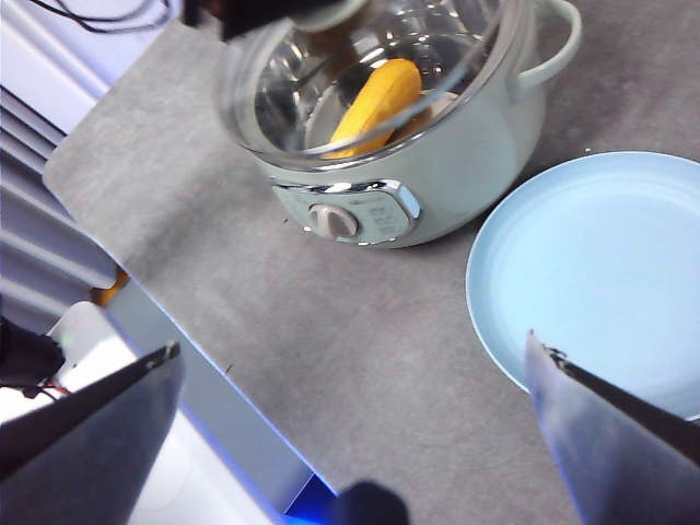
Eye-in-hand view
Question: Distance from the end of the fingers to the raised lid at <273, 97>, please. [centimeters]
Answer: Approximately 34.9 centimeters.

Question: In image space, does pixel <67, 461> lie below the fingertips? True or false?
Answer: True.

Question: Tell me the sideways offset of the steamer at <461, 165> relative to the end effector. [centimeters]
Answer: Looks like 7.2 centimeters to the right.

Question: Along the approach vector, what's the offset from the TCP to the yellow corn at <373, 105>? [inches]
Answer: Around 12.3 inches forward.

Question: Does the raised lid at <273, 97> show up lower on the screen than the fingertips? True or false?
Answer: False.

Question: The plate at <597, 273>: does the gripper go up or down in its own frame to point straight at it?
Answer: To aim directly at the plate at <597, 273>, the end effector must shift, in its own frame, down.

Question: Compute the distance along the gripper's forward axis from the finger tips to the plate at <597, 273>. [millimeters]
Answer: Around 217 millimeters forward.

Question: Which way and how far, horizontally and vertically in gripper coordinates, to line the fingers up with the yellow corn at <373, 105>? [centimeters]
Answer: You'd move 1.3 centimeters to the right and 4.4 centimeters up.

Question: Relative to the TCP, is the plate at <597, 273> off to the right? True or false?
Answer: True

